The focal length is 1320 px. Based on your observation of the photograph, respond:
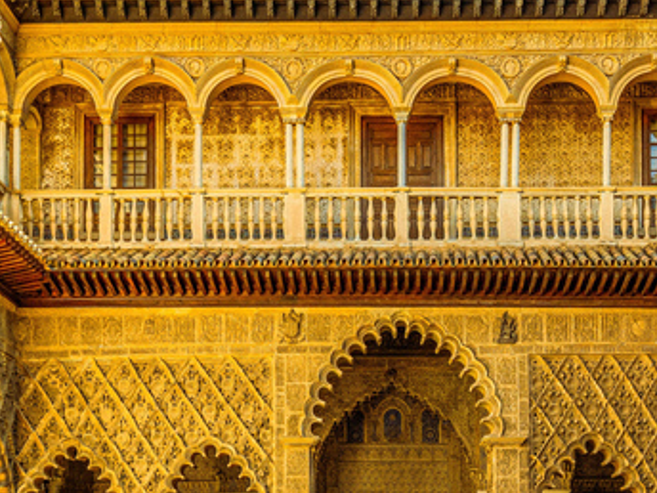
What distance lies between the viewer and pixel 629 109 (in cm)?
1424

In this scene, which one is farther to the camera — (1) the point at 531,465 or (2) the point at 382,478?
(2) the point at 382,478

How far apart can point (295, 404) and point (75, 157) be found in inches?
149

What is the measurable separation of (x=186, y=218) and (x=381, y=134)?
2.48 meters

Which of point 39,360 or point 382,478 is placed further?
point 382,478

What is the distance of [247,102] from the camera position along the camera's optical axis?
14.6 meters

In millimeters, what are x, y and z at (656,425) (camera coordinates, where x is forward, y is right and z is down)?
(12823, 3248, 1766)

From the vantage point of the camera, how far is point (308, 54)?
45.0ft

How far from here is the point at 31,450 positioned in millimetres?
13276

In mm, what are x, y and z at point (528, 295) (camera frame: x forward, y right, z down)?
(13044, 1990, 483)

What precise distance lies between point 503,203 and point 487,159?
1276 millimetres

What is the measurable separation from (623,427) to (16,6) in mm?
7377

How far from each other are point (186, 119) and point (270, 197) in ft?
5.49

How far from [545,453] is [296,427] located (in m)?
2.48

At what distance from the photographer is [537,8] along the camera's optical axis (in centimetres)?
1335

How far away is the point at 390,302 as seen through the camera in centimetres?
1320

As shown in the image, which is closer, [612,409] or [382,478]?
[612,409]

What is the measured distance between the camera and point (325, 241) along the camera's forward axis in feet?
43.5

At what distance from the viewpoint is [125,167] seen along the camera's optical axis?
1480 centimetres

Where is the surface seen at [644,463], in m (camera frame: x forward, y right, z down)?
(12.79, 3.13, 2.14)

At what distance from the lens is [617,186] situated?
13239 millimetres
